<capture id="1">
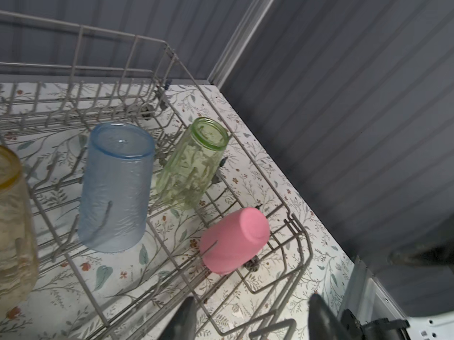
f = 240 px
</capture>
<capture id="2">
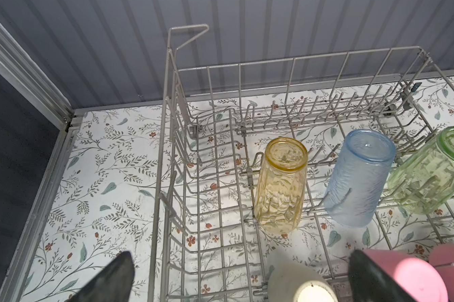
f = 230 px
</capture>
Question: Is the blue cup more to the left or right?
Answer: right

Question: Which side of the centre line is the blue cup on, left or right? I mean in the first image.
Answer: left

